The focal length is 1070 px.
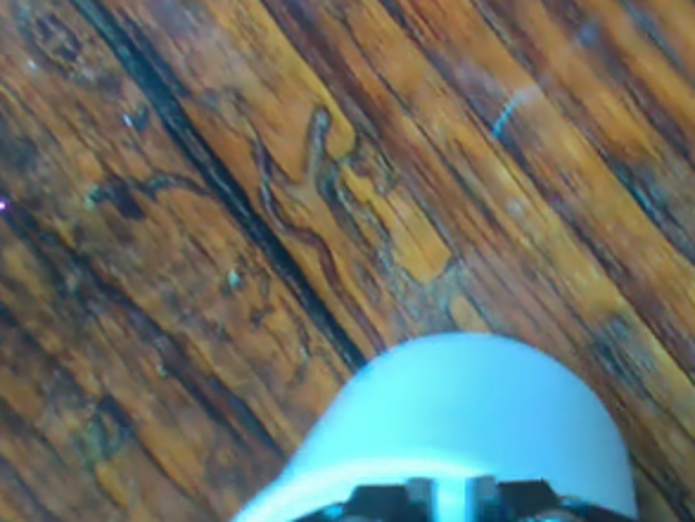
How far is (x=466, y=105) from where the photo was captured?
0.40m

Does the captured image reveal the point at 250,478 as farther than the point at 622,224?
Yes

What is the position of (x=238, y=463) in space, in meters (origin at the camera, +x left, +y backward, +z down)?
(0.044, -0.452, 0.083)

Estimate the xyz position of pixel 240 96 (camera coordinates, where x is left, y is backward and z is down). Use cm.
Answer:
(4.1, -41.6, -6.3)

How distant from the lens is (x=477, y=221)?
0.41 meters

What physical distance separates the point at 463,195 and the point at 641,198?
0.219 ft

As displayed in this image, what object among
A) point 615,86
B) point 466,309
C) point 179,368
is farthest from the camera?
point 179,368

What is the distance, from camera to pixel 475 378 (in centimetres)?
36.3

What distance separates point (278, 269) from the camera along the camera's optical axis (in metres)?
0.43

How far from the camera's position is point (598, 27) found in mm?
377

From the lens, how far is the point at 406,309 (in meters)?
0.42

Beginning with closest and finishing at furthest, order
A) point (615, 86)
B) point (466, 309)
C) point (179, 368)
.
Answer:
1. point (615, 86)
2. point (466, 309)
3. point (179, 368)

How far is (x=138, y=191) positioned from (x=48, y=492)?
0.14m

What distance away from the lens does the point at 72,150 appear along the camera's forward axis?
438mm

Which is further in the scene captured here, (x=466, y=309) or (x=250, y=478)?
(x=250, y=478)

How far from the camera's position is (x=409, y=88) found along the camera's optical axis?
0.40m

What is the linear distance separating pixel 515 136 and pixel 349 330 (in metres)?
0.10

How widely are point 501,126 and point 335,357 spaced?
114 mm

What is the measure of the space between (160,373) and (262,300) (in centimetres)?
5.5

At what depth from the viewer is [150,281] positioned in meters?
0.44

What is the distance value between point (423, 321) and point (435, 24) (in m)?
0.11

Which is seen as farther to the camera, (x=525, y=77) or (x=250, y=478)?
(x=250, y=478)

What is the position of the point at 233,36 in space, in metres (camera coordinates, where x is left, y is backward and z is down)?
(0.043, -0.411, -0.085)
